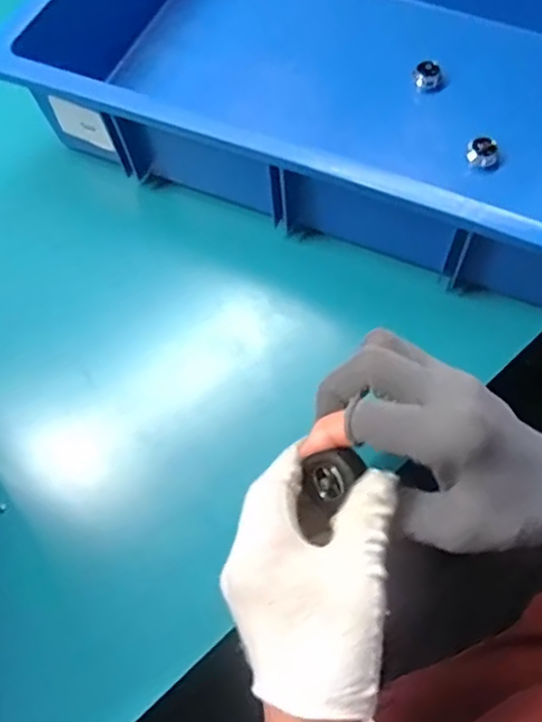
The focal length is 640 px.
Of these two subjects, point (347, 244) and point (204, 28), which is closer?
point (347, 244)

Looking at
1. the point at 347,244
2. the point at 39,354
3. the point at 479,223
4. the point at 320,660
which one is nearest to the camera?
the point at 320,660

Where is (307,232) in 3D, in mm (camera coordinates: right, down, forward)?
(28, -98, 486)

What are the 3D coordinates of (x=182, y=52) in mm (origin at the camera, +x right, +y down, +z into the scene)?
(-78, -276, 576)

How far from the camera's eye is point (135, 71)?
1.857ft

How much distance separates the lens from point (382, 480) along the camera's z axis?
0.307 metres

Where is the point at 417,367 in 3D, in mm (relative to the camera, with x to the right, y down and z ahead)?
(76, 3, 324)

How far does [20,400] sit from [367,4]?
1.715 feet

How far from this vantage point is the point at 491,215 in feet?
1.218

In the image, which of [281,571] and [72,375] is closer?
[281,571]

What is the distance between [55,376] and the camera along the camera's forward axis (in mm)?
709

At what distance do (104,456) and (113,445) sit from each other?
0.61 inches

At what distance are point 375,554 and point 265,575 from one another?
5.3 cm

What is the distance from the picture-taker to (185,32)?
22.59 inches

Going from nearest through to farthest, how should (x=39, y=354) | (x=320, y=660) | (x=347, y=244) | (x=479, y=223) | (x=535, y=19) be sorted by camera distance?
(x=320, y=660)
(x=479, y=223)
(x=347, y=244)
(x=535, y=19)
(x=39, y=354)

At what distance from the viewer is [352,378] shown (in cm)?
33.1

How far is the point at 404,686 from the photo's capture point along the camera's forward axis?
44.5cm

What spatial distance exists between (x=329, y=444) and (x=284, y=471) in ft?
0.101

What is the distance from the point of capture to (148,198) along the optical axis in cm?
51.9

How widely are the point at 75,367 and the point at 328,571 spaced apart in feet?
1.600

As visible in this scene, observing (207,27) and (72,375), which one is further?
(72,375)

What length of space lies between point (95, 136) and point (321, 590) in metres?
0.371

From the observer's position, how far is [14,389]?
694mm
